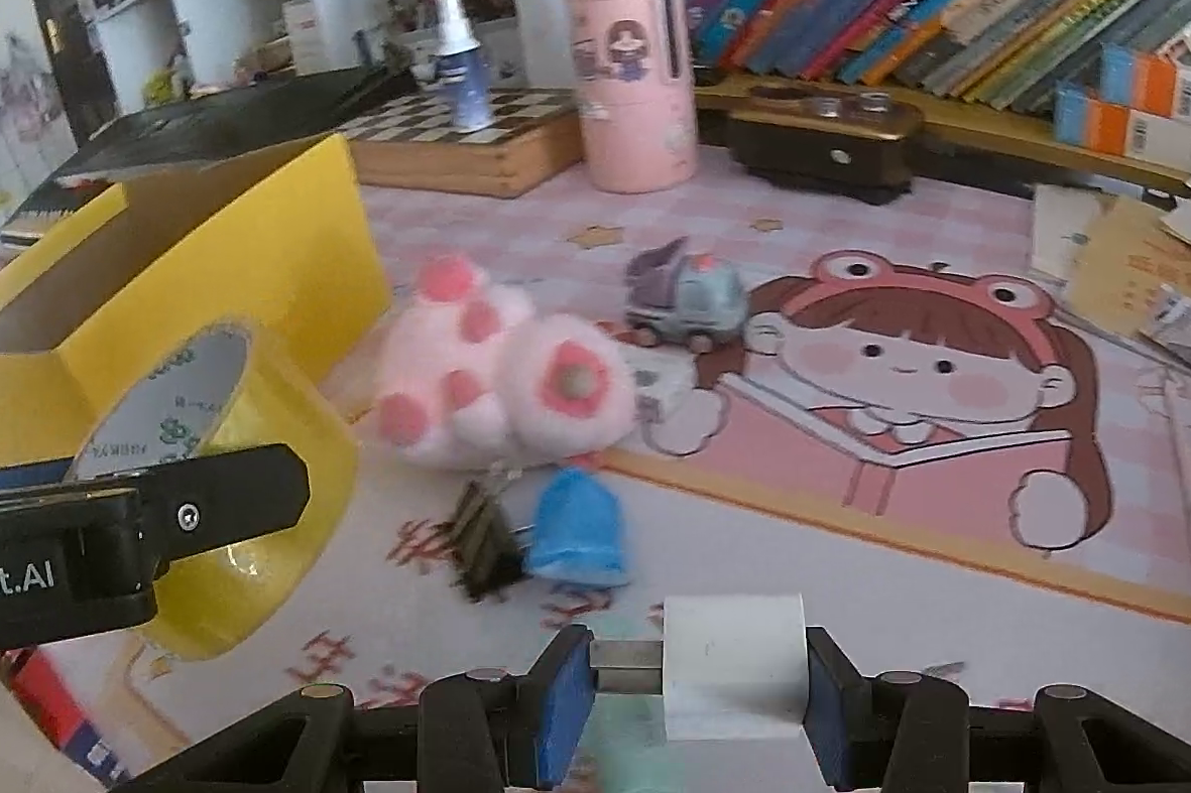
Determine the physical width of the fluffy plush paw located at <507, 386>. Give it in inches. 2.1 in
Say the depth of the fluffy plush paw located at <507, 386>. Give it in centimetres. 27.7 cm
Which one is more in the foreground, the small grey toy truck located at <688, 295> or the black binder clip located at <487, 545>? the black binder clip
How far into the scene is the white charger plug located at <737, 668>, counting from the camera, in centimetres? 11.7 cm
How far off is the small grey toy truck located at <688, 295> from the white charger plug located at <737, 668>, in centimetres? 26.5 cm
